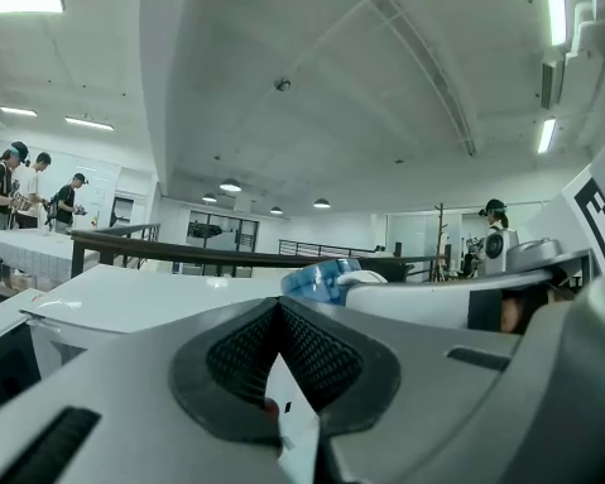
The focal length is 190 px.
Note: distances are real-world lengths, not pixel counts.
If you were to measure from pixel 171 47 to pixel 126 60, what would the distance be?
2.710 metres

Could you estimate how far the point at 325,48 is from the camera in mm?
1710

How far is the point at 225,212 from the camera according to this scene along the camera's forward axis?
21.086 ft

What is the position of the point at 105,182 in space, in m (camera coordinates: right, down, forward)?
(-4.620, -1.222, 2.917)

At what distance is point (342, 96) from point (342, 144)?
1.559 m

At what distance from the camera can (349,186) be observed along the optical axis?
6.010 meters

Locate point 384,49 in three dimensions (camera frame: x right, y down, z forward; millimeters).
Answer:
(1186, -2373, 1649)

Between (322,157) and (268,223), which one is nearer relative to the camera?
(322,157)

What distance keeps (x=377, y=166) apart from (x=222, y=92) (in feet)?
14.715

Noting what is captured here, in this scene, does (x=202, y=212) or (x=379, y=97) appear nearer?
(x=379, y=97)

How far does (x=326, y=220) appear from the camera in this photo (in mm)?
6980

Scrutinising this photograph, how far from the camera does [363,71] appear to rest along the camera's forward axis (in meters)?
2.067

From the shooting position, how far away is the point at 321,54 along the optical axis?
5.973 ft

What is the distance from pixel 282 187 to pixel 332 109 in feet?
12.906

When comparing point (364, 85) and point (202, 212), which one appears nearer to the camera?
point (364, 85)

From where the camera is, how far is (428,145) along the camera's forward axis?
3.854 m

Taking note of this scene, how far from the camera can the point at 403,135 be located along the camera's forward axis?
11.837 feet

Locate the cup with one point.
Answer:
(320,277)
